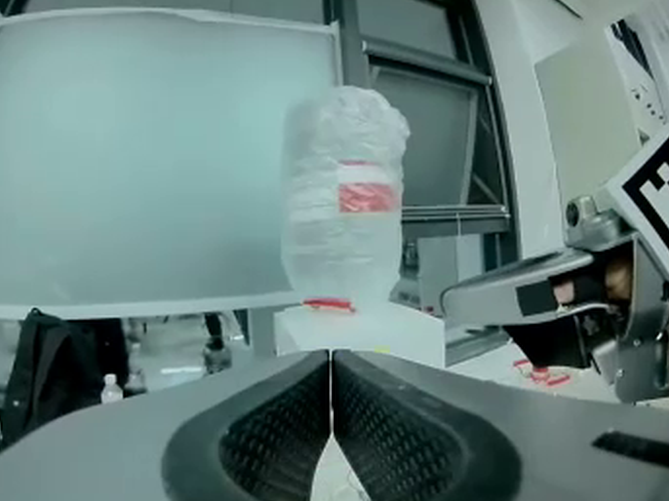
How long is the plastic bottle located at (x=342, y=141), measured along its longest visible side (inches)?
18.1
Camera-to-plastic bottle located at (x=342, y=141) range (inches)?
23.6
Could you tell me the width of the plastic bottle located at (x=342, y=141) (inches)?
10.1
